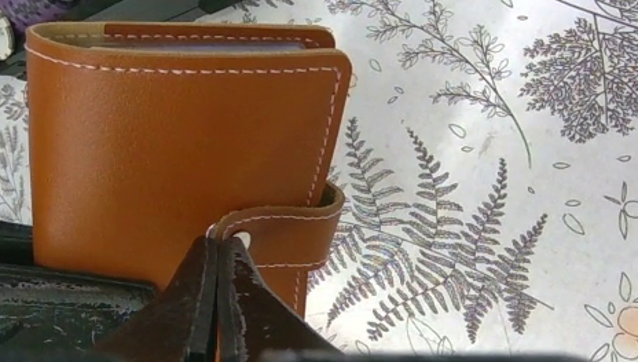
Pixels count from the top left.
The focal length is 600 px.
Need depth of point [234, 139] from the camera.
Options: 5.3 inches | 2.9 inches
5.3 inches
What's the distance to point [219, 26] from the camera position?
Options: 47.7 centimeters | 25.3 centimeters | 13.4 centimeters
13.4 centimeters
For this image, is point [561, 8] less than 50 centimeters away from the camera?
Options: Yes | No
Yes
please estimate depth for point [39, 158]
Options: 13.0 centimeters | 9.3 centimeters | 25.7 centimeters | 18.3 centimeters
13.0 centimeters
